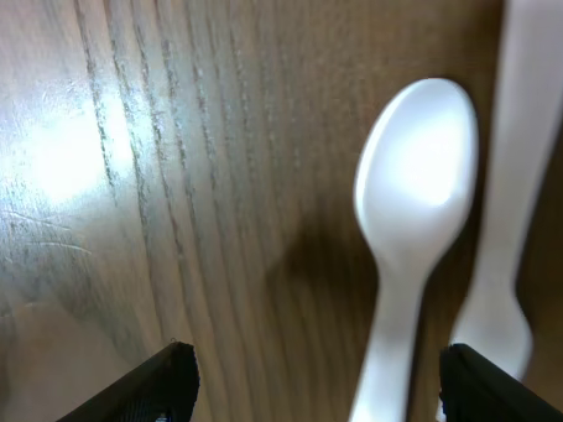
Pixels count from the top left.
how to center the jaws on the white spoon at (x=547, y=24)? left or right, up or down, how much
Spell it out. right: seven centimetres; up: seven centimetres
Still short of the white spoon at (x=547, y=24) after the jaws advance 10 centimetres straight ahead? no
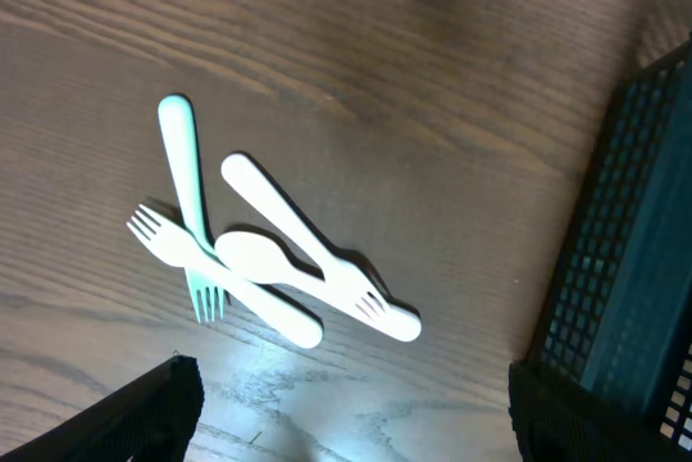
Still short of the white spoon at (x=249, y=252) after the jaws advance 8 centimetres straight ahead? yes
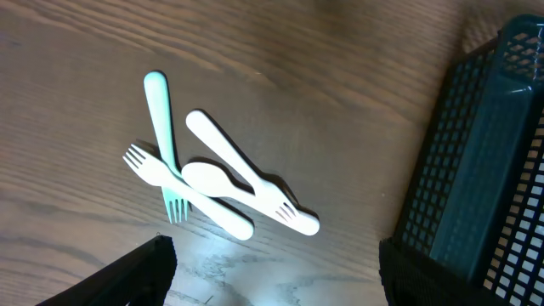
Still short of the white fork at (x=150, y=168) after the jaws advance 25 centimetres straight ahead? no
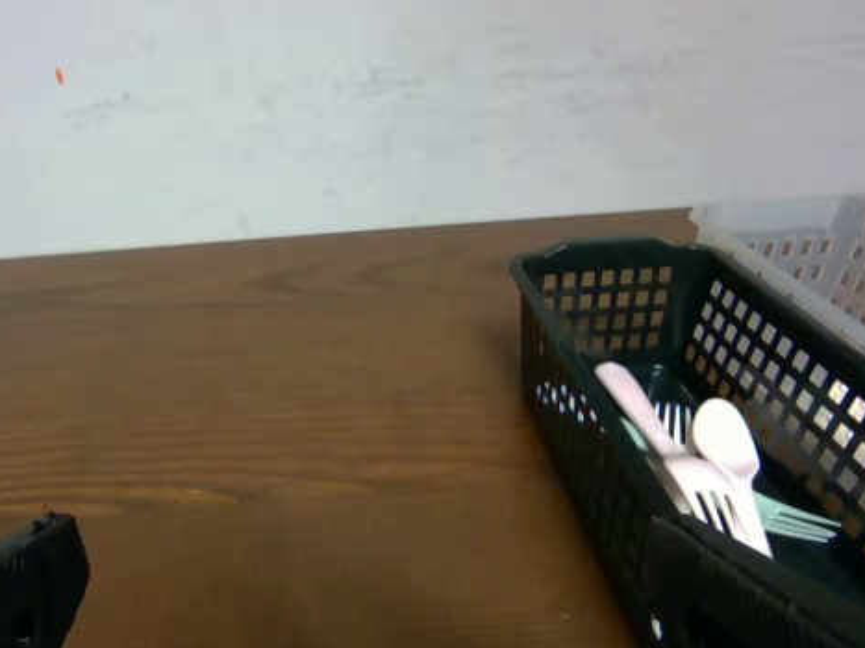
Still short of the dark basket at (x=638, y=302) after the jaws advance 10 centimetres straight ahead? yes
